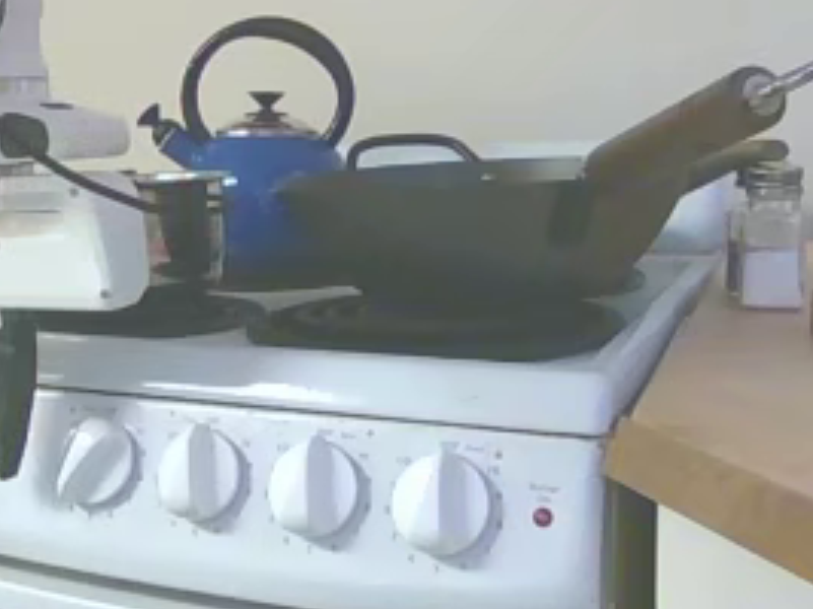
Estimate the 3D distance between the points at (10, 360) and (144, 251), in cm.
10.0
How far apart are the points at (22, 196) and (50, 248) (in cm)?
3.1
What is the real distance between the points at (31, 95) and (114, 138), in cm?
5.2
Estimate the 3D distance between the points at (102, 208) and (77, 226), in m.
0.018
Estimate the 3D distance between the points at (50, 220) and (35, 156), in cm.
3.9
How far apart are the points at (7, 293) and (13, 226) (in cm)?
3.7
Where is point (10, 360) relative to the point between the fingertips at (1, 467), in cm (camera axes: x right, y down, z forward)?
0.9, -6.4, -2.3
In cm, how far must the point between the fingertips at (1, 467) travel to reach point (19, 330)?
8.4
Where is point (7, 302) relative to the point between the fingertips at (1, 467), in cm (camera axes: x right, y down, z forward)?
1.0, -9.6, -3.3
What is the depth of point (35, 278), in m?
0.646
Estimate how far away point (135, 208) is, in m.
0.646
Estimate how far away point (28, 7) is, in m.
0.656
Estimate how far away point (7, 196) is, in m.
0.646
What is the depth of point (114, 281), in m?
0.623
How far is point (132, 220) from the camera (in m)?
0.641
